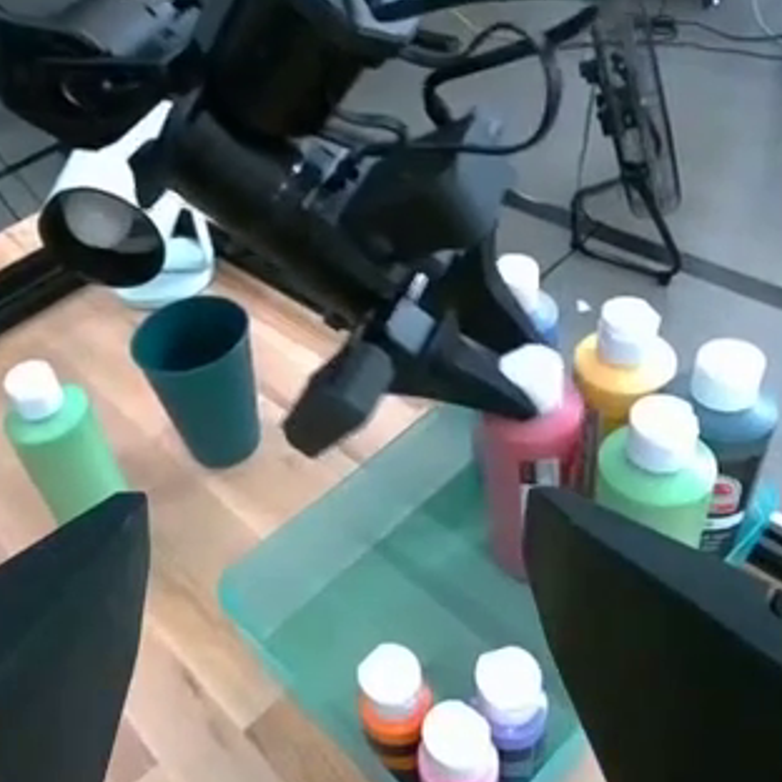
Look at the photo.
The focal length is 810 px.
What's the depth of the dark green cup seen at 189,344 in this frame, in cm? 58.6 cm
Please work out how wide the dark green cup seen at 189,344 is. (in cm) 6.7 cm
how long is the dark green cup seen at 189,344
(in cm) 12.0 cm
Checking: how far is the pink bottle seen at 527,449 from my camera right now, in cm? 39.9 cm
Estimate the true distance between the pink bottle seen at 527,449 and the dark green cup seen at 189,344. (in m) 0.270 m
